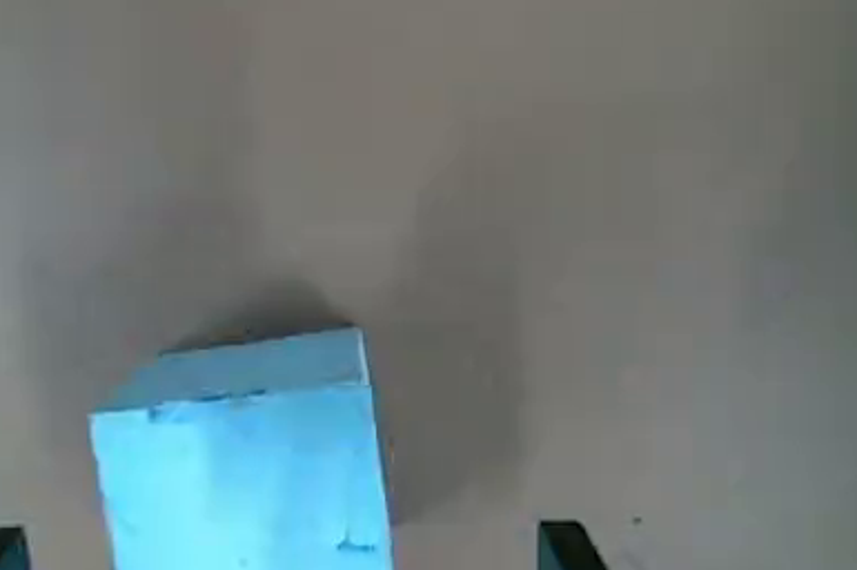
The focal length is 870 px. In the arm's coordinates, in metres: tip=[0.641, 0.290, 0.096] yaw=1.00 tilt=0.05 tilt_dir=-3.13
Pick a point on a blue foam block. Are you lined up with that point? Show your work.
Blue foam block: at (248, 497)
Where the gripper would land: (304, 466)
Gap right in the picture: about -0.012 m
Gap up in the picture: about -0.007 m
Picture right, in the arm's axes = (cos(yaw), sin(yaw)) = (cos(1.00), sin(1.00)) = (0.540, 0.841)
Picture up, in the arm's axes = (-sin(yaw), cos(yaw)) = (-0.841, 0.540)
Move = gap right * picture right + gap up * picture up = -0.012 * (0.540, 0.841) + (-0.007) * (-0.841, 0.540) = (-0.001, -0.014) m
Goal = tip + move = (0.641, 0.290) + (-0.001, -0.014) = (0.640, 0.276) m
Distance to move = sqrt((-0.001)^2 + (-0.014)^2) = 0.014 m
Lined up (within 0.02 m)? 0.014 < 0.02, so yes
